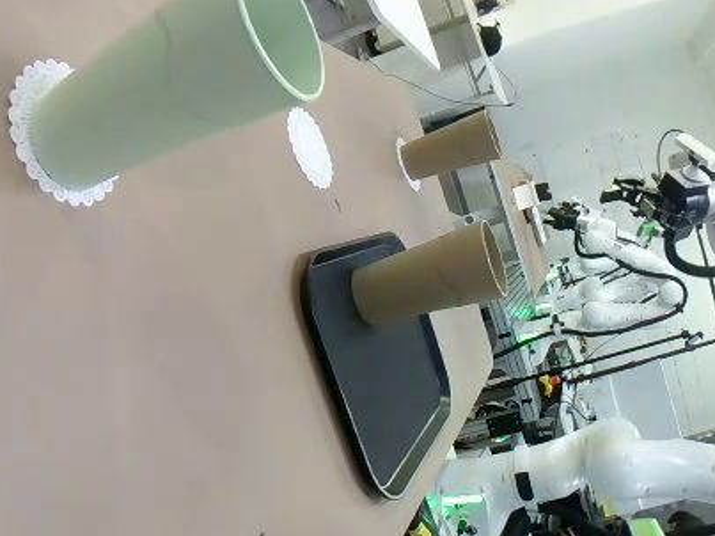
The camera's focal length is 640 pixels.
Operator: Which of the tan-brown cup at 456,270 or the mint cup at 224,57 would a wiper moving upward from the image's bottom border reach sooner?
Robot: The tan-brown cup.
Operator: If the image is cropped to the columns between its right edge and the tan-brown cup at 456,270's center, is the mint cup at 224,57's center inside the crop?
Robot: No.
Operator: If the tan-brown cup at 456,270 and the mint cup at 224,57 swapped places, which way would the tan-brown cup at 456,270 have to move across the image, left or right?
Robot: Left.
